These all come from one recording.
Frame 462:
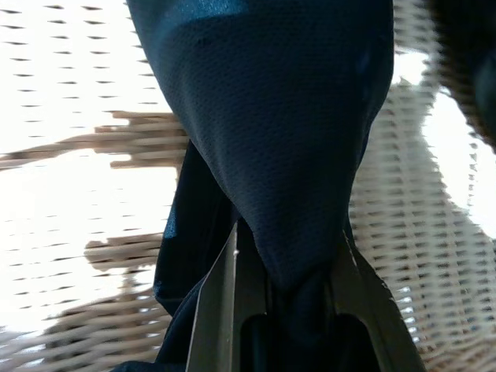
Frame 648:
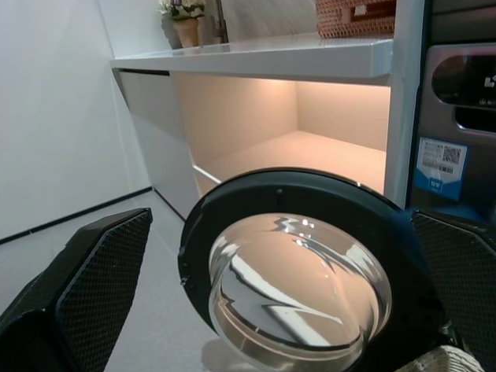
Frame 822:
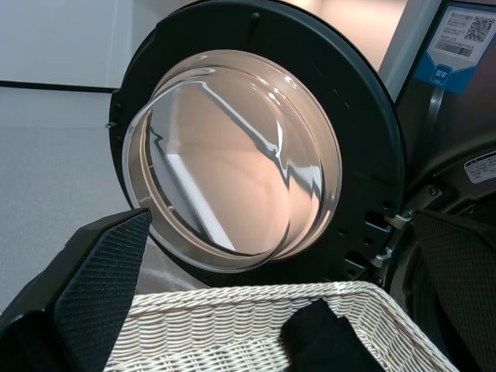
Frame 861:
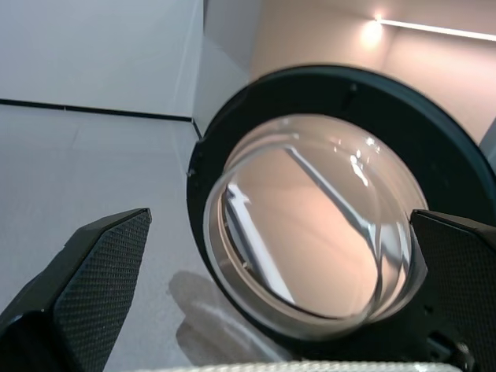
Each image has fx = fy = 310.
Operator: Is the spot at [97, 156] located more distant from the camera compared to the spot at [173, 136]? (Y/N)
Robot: N
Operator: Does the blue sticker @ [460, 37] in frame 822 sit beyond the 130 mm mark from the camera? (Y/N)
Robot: Y
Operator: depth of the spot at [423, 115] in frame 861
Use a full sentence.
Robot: By my estimate, the spot at [423, 115] in frame 861 is 304 mm from the camera.
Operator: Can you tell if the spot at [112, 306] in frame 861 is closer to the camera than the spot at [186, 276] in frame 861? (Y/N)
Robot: Y
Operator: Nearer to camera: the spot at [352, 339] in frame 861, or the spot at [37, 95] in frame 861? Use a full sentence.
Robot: Checking the spot at [352, 339] in frame 861 against the spot at [37, 95] in frame 861, the one with less depth is the spot at [352, 339] in frame 861.
